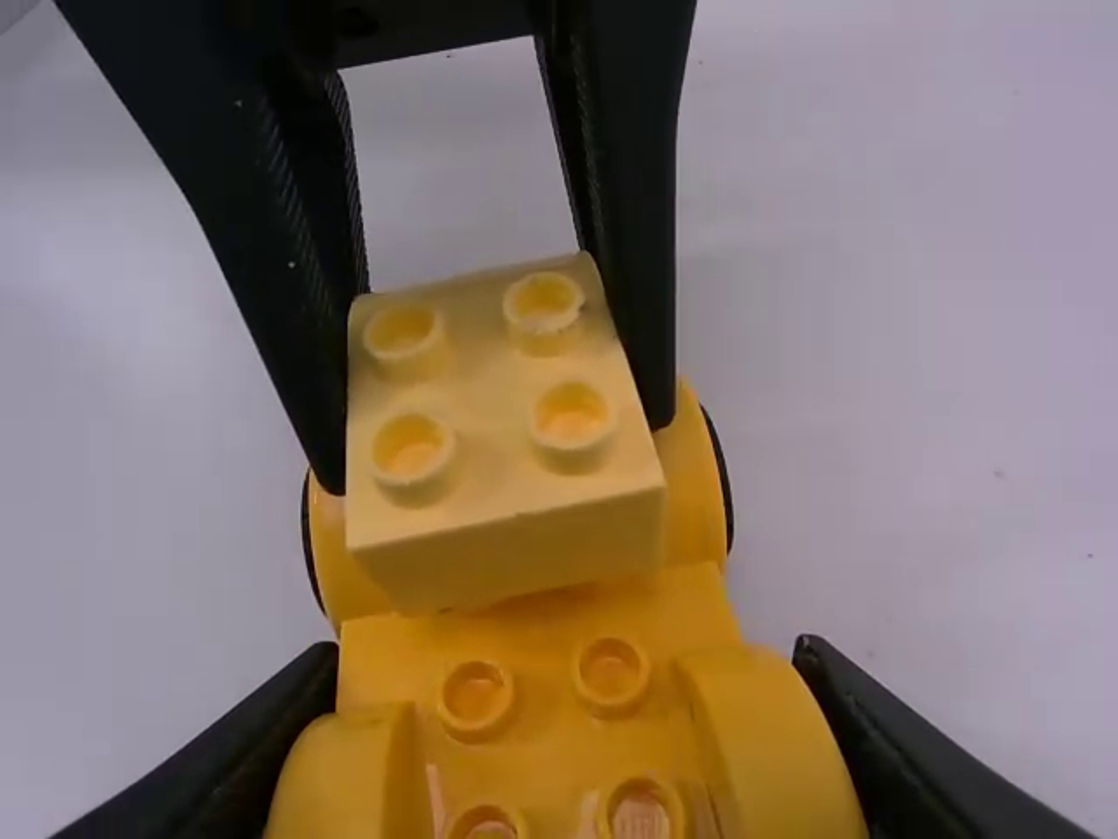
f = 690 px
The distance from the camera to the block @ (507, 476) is 7.3cm.
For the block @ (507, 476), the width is 3.3cm.
